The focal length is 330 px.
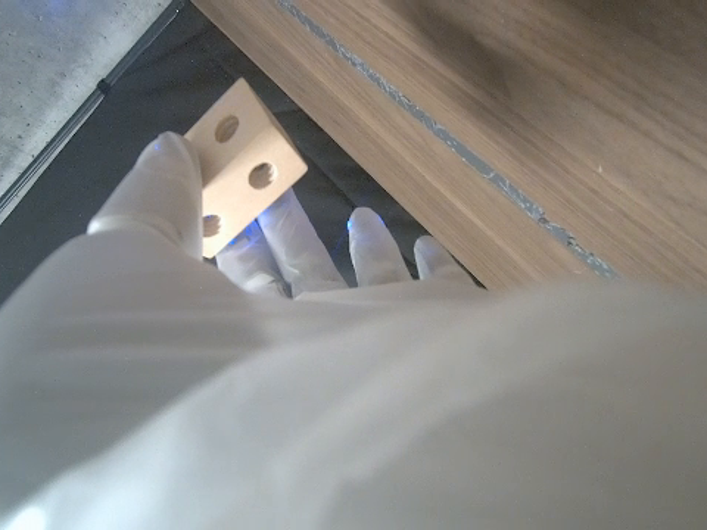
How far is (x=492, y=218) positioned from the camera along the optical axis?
326 mm

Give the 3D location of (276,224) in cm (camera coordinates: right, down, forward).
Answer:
(-3.3, -1.6, 13.6)

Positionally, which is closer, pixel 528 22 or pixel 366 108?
pixel 528 22

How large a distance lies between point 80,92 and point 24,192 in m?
0.26

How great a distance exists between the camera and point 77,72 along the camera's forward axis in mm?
688

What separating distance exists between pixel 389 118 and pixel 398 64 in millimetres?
84

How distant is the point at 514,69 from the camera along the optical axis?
18.0 centimetres

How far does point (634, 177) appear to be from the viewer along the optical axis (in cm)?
17.4

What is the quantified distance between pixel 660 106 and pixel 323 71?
329 mm

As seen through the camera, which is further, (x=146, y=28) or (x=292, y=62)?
(x=146, y=28)

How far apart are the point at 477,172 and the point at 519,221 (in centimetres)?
5.2

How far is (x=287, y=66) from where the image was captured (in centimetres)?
47.8

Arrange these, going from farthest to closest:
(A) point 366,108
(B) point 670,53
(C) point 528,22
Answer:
(A) point 366,108 → (C) point 528,22 → (B) point 670,53

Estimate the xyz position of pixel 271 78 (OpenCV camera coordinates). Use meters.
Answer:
(-0.157, -0.322, 0.613)

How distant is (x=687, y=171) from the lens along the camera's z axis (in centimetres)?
15.2

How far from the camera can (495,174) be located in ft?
0.88

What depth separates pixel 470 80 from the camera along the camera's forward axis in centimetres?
21.1

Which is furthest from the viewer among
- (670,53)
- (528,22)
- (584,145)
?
(584,145)

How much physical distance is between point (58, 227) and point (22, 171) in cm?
17.8

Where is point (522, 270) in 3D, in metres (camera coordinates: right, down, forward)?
(0.174, 0.005, 0.361)

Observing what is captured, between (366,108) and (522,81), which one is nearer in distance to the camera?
(522,81)

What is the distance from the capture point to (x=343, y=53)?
314mm

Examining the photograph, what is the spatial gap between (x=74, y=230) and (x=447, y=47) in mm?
829
